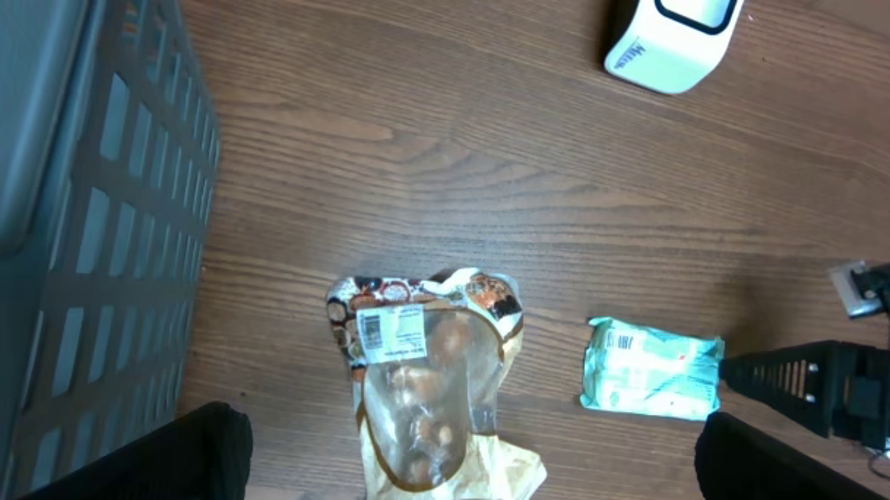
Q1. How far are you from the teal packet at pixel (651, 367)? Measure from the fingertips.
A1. 0.340 metres

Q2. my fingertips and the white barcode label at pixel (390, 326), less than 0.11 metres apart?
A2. nope

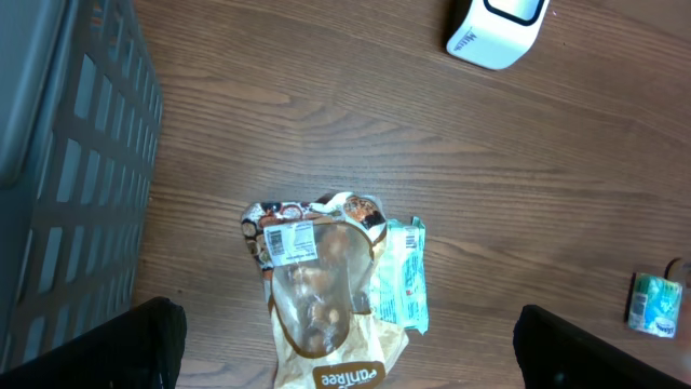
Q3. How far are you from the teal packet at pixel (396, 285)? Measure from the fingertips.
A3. 0.290 metres

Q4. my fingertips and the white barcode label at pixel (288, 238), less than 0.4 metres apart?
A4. yep

